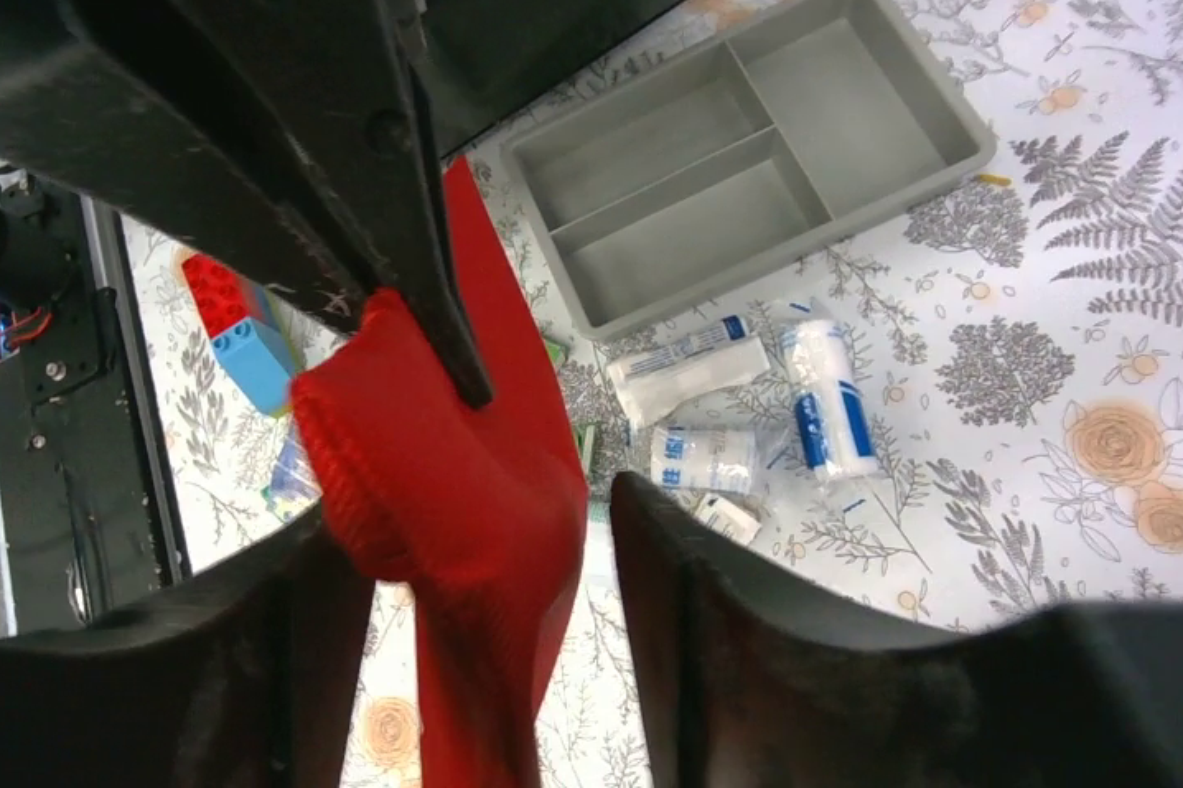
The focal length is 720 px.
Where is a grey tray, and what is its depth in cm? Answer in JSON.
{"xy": [799, 127], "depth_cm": 42.9}
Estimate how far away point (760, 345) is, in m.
0.393
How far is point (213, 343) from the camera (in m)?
0.445
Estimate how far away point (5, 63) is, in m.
0.079
